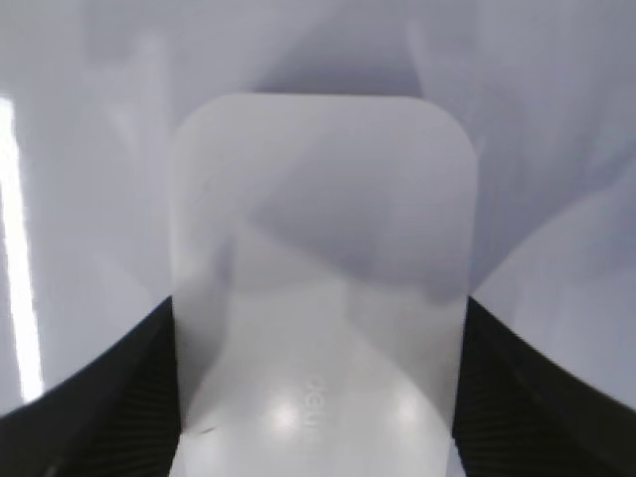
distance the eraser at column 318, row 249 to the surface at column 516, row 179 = 5.9 cm
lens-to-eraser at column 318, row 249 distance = 9.7 cm
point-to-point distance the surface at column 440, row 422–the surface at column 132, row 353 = 6.6 cm
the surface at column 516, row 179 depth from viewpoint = 12.4 cm
